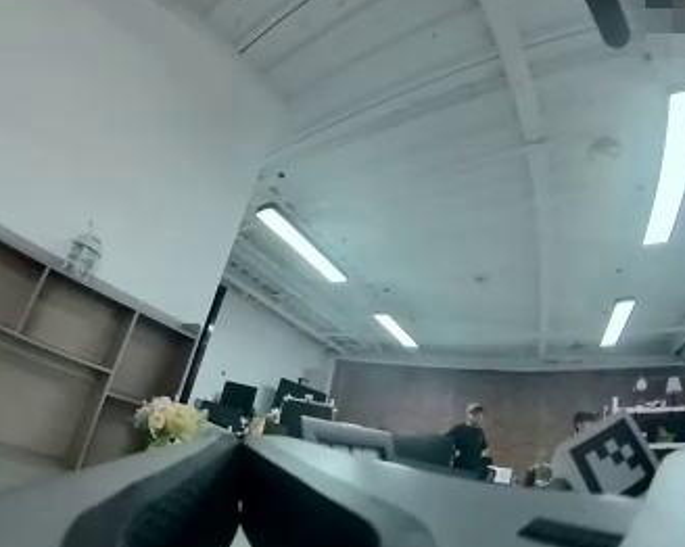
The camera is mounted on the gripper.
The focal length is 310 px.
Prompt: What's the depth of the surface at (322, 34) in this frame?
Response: 151 cm

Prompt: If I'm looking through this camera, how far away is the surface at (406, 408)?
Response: 524 cm

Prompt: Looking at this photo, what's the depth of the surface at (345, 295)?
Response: 442 cm

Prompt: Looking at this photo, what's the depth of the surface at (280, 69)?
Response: 171 cm

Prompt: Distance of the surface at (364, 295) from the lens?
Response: 433 cm

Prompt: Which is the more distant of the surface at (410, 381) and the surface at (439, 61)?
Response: the surface at (410, 381)

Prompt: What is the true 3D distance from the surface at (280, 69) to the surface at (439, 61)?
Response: 90 cm

